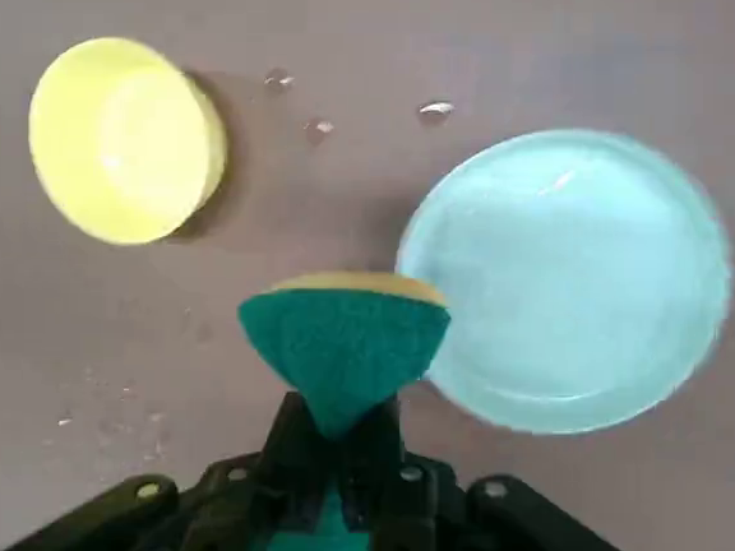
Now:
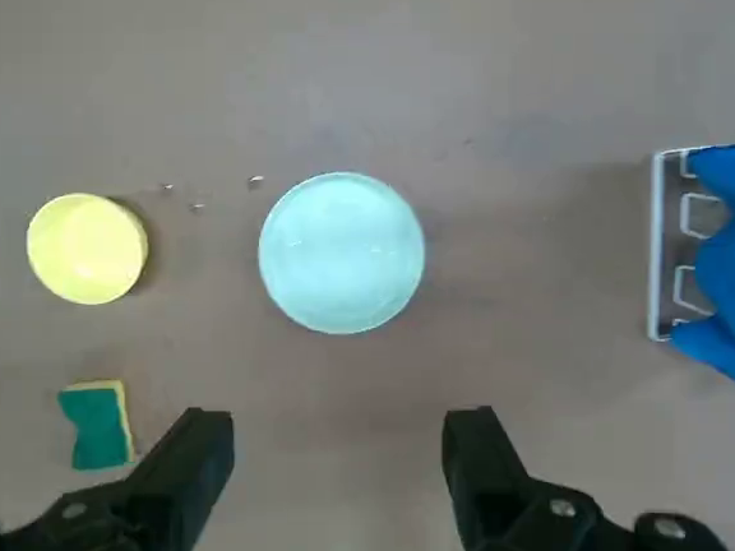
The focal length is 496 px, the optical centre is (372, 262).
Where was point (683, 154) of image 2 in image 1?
out of view
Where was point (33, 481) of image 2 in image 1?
out of view
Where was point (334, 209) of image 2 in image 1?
[564, 203]
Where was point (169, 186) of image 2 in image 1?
[284, 81]
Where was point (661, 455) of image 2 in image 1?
out of view
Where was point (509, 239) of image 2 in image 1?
out of view
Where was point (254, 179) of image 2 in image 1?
[435, 108]
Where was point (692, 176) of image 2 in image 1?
out of view
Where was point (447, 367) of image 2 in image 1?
[653, 537]
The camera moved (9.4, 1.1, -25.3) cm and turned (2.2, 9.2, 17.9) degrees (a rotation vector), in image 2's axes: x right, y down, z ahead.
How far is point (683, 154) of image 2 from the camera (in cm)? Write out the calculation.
Same point in image 1: out of view, so can't triangulate
Depth ≈ 55.6 cm
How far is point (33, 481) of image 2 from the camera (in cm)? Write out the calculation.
Same point in image 1: out of view, so can't triangulate
Depth ≈ 62.1 cm
